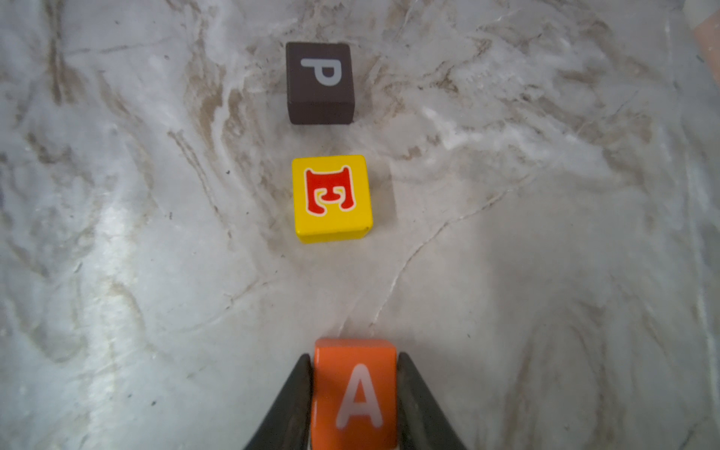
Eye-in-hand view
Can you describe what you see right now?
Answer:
I see three lettered blocks, one dark, one yellow and one orange, on a marbled surface, with the orange one between my dark gripper fingers.
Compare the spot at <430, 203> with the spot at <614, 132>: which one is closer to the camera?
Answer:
The spot at <430, 203>.
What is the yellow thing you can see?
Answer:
It is a block with a red letter E on it.
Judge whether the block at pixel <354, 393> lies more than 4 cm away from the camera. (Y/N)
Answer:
Y.
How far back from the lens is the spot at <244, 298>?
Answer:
Around 10.0 cm.
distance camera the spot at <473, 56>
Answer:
Around 14.2 cm.
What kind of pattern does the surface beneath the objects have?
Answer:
It has a marble pattern with brown and grey veins.
